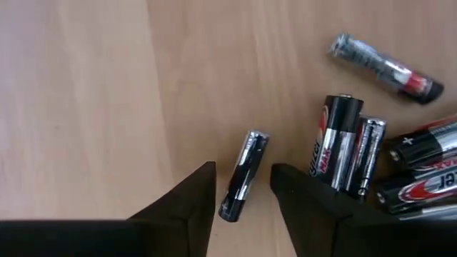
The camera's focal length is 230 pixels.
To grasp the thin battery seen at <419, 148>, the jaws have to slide right.
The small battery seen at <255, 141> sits 0.03 m from the gripper's fingertips.
